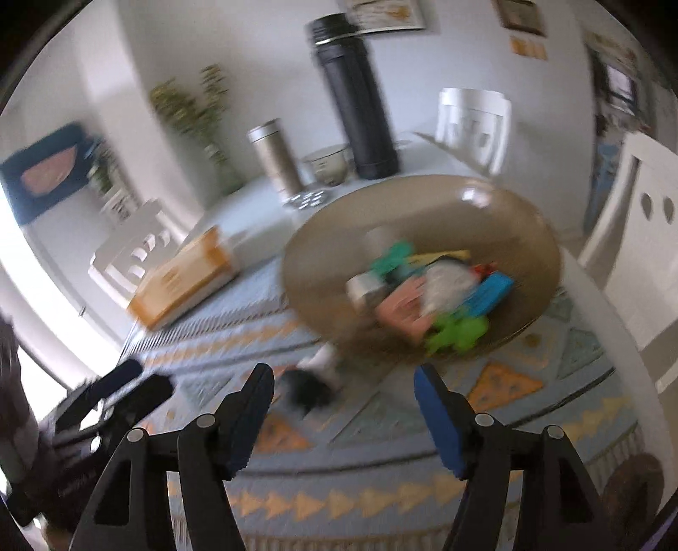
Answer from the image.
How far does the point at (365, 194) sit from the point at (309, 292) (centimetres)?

15.3 centimetres

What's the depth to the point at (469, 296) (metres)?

0.198 metres

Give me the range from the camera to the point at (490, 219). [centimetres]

24.4 centimetres

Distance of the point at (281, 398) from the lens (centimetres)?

22.6 centimetres

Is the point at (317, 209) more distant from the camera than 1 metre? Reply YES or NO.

NO

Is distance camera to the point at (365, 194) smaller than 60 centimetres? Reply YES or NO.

YES

